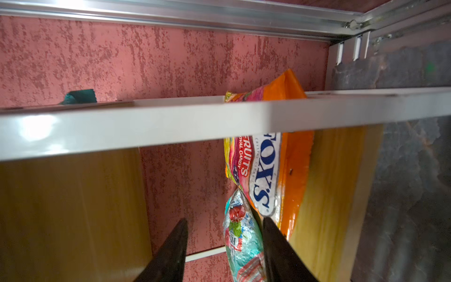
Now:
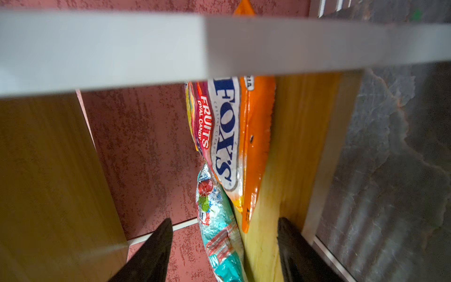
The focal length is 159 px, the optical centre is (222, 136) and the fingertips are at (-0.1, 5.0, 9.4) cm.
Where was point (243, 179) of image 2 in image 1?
[280, 207]
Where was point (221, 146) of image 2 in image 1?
[260, 175]
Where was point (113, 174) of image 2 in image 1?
[151, 195]
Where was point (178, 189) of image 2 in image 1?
[205, 214]
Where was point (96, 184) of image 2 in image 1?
[139, 203]
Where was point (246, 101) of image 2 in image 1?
[286, 141]
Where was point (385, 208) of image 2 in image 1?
[427, 250]
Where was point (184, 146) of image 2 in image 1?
[213, 172]
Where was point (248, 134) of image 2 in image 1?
[287, 167]
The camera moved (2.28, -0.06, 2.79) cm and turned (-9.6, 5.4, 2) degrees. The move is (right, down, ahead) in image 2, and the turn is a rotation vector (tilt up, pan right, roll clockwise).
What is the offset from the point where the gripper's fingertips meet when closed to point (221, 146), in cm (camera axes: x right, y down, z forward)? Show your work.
Match in image 1: (260, 175)
Lens distortion: small
Without the rotation = (260, 175) rotated by (9.6, -5.4, -2) degrees = (244, 146)
Parallax in x = 244 - 221 = 23 px
Pixels from centre = 244 - 222 = 22 px
Depth = (focal length * move right - pixels from centre * move ahead) / parallax = (159 * 2.28 - 22 * 2.79) / 23 = (362.52 - 61.38) / 23 = 301.14 / 23 = 13.1 cm
Right of the camera = (x - centre x) * depth / focal length = (221 - 222) * 13.1 / 159 = -0.1 cm
Down from the camera = (y - centre y) * depth / focal length = (146 - 136) * 13.1 / 159 = 0.8 cm
Offset = (right, down, depth) - fingertips = (-0.1, 0.8, 13.1) - (-0.1, 5.0, 9.4) = (0.0, -4.2, 3.7) cm
Would closing now pinch that exact spot? no
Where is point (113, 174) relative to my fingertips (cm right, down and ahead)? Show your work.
Match in image 1: (151, 195)
Lens distortion: small
Without the rotation = (151, 195) rotated by (9.6, -5.4, -2) degrees = (138, 171)
Parallax in x = 138 - 113 = 25 px
Pixels from centre = 138 - 222 = -84 px
Depth = (focal length * move right - pixels from centre * move ahead) / parallax = (159 * 2.28 - (-84) * 2.79) / 25 = (362.52 - (-234.36)) / 25 = 596.88 / 25 = 23.9 cm
Right of the camera: about -16.6 cm
Down from the camera: about 5.3 cm
Offset = (right, down, depth) - fingertips = (-16.6, 5.3, 23.9) - (-0.1, 5.0, 9.4) = (-16.5, 0.3, 14.5) cm
Would closing now pinch that exact spot? no
